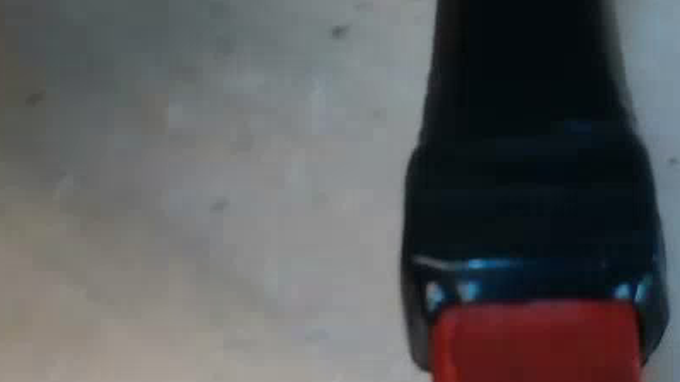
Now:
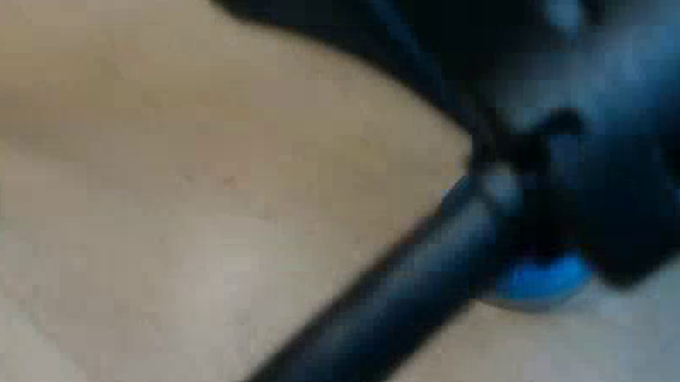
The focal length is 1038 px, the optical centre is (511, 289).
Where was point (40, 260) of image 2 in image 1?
out of view
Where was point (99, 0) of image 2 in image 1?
out of view
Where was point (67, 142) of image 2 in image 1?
out of view
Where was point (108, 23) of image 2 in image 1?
out of view
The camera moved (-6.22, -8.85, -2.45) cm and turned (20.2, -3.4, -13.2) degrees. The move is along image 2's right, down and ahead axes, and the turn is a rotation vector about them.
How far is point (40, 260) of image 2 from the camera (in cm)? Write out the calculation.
Same point in image 1: out of view, so can't triangulate
Depth by eye ≈ 31.5 cm
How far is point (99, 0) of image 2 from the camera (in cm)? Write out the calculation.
Same point in image 1: out of view, so can't triangulate
Depth by eye ≈ 39.7 cm
